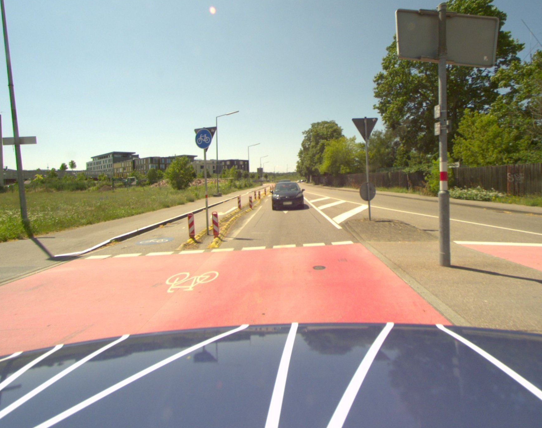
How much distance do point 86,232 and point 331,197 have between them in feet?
55.2

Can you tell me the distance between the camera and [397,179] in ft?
86.4

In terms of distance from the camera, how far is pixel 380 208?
1453cm

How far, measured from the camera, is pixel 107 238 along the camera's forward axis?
373 inches

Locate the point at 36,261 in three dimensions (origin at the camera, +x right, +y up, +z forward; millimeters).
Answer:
(-5405, -1039, 7299)

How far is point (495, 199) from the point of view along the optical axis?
14361 millimetres

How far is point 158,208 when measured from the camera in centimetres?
1664

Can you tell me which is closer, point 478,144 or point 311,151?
point 478,144

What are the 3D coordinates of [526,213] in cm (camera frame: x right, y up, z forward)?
(1045, 0, 1059)

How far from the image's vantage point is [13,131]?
9686 millimetres

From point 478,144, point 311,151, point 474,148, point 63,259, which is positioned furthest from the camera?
point 311,151

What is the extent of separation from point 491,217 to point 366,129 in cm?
692

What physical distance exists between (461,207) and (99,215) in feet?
58.0

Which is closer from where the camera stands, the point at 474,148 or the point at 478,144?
the point at 478,144

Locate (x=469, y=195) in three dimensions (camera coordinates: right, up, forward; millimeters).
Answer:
(12101, 1110, 15940)

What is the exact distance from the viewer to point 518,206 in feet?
41.5

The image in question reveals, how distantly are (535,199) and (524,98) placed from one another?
303 inches

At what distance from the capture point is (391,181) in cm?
2755

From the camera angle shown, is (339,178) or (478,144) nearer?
(478,144)

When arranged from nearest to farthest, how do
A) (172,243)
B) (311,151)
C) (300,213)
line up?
(172,243) → (300,213) → (311,151)

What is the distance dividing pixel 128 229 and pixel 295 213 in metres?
6.83

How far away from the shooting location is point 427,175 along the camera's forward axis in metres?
21.4

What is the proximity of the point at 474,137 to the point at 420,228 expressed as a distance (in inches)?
602
